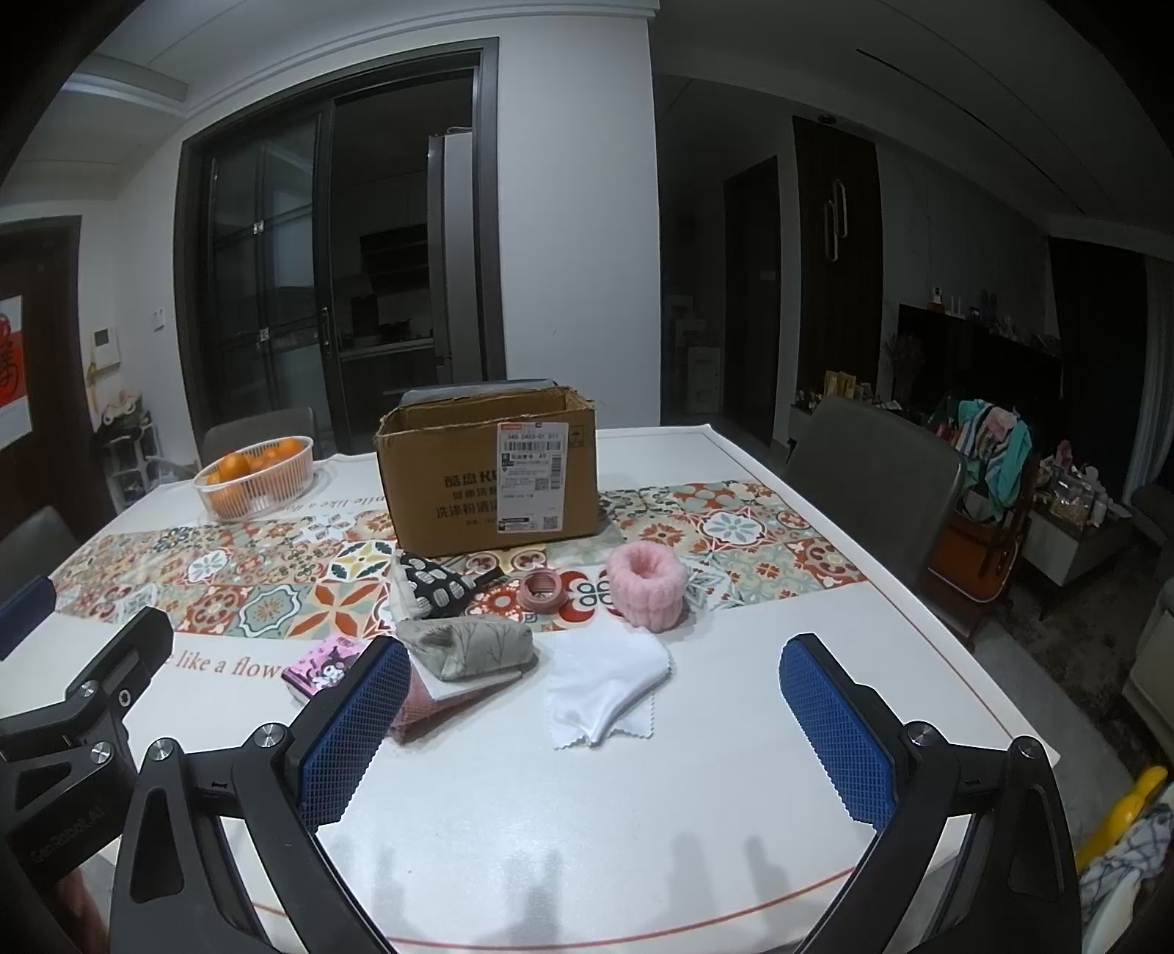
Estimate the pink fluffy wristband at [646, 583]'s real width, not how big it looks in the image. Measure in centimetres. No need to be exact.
6 centimetres
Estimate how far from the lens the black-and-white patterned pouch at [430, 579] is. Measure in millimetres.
383 millimetres
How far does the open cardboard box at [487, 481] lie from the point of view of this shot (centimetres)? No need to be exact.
46 centimetres
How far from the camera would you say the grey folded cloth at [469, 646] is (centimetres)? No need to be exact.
30 centimetres
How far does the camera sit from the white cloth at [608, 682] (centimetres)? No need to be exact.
31 centimetres
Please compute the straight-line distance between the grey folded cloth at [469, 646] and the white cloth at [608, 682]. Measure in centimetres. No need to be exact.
10 centimetres
